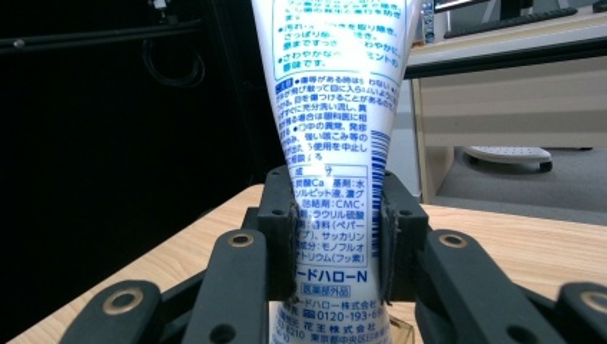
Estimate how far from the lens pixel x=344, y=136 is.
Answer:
8.3 cm
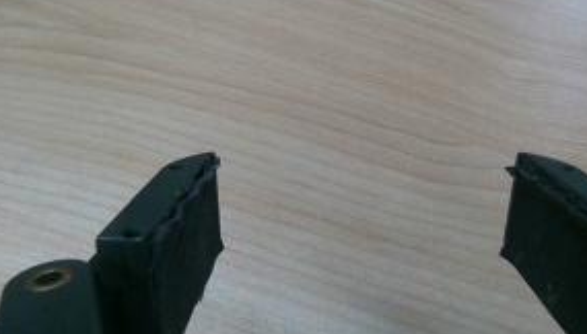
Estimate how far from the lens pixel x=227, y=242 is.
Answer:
14.9 cm
